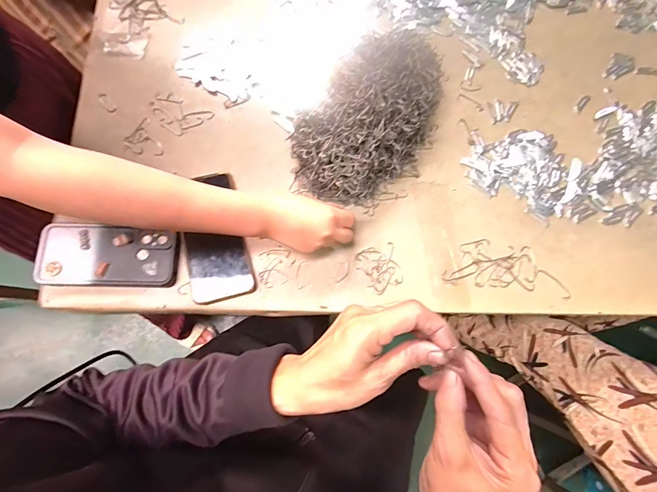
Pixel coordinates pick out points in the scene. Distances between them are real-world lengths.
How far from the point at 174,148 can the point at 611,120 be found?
0.639 metres

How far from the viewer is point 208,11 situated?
21.47 inches

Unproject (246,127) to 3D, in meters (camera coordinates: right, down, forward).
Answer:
(-0.119, -0.172, 0.498)

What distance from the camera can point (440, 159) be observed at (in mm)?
490

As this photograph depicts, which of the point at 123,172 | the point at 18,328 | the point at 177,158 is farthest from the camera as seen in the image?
the point at 18,328

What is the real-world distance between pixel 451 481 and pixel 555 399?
47.1 centimetres

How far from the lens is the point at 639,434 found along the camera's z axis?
489 millimetres

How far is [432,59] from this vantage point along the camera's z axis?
442 millimetres

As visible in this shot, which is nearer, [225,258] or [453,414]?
[453,414]

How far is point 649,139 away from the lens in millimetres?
497

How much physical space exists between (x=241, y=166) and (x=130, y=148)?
0.154 m

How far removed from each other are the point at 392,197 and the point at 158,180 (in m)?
0.294

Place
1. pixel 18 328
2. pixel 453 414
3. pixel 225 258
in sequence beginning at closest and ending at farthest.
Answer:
1. pixel 453 414
2. pixel 225 258
3. pixel 18 328

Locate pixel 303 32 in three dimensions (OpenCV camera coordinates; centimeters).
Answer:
(-3.9, -33.4, 53.8)

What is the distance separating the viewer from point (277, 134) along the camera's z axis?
494 mm

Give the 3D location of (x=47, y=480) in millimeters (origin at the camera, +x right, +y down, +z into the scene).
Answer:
(-141, 118, 173)

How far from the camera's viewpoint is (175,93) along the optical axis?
1.665ft

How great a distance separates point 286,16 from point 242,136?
22.0cm

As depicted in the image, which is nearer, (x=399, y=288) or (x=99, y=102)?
(x=399, y=288)

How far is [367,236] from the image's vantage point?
46.2 centimetres

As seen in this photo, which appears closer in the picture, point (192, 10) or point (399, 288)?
point (399, 288)

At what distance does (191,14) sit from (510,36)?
0.503 m

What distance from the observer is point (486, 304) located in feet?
1.443
